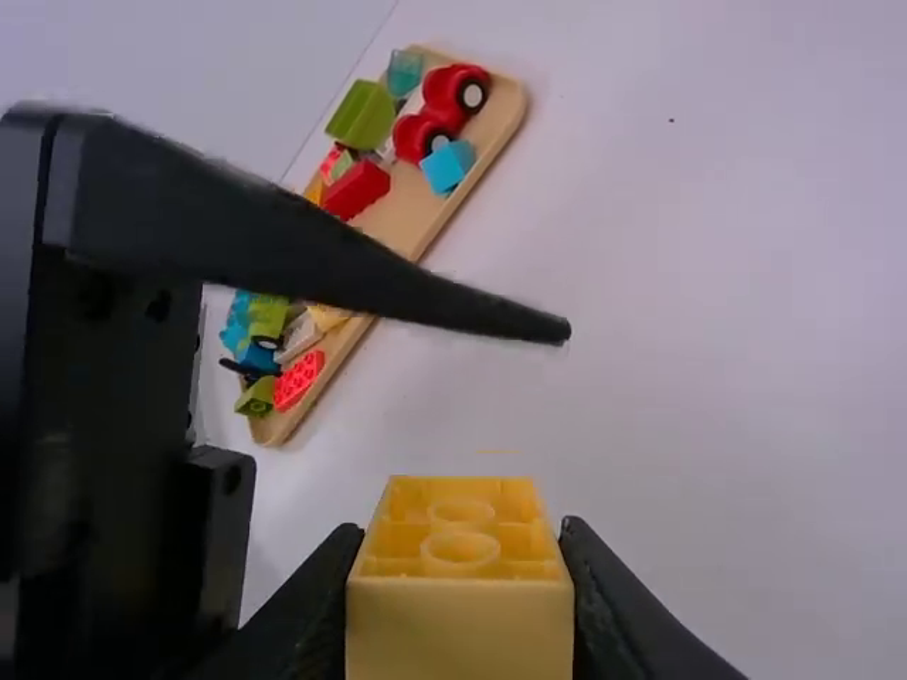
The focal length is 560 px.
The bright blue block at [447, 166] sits 42.6 centimeters from the camera.
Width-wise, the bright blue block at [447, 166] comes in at 4.3 centimeters.
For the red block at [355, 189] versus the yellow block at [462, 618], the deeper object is the red block.
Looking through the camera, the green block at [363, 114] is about 51.4 centimeters away.
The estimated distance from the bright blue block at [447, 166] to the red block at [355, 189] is 12.7 centimeters.
